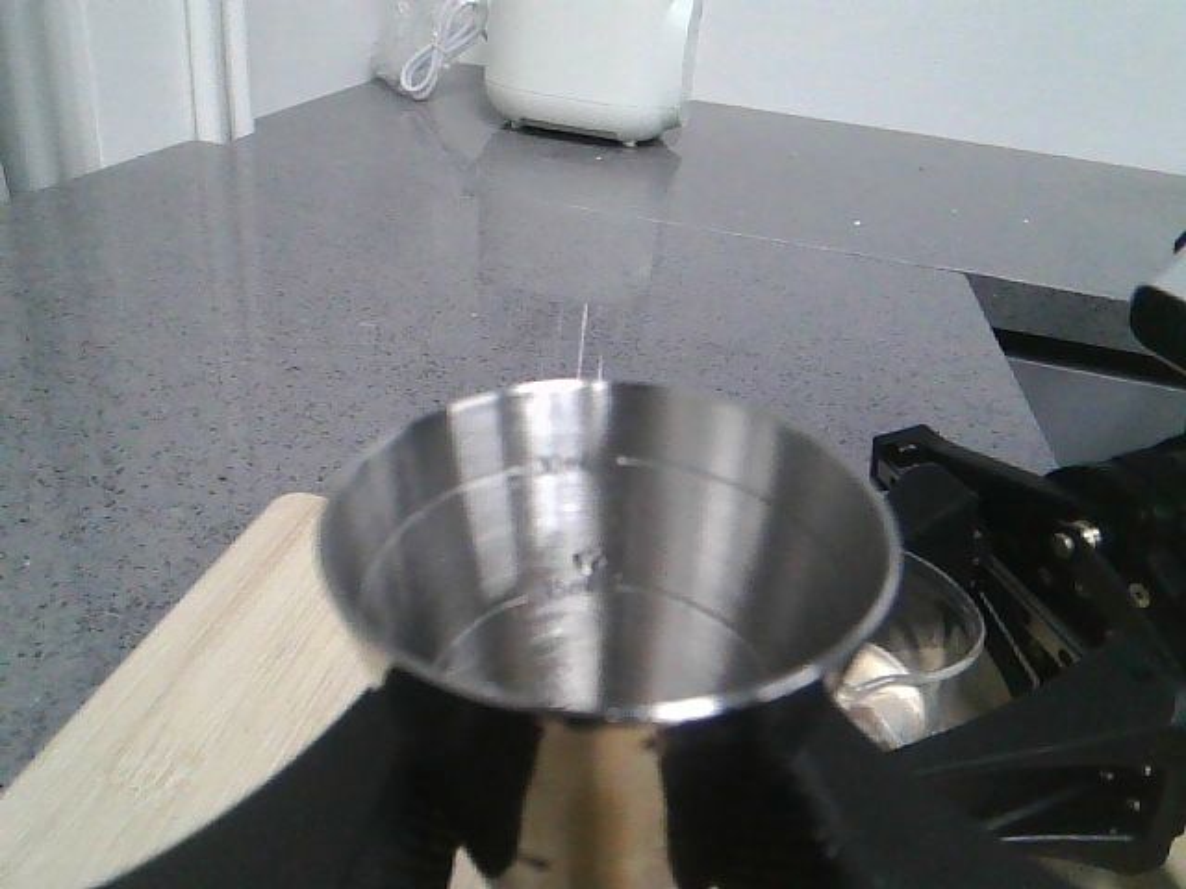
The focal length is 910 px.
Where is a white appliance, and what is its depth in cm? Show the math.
Location: (575, 65)
Edge pixels: (486, 72), (692, 72)
Size in pixels = 692 − 486 = 206 px
Real size ≈ 20.8 cm
Distance = focal length × real size ÷ size in pixels = 910 × 20.8 ÷ 206 = 91.9 cm
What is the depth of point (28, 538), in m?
0.306
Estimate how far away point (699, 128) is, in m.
1.062
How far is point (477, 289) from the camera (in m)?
0.551
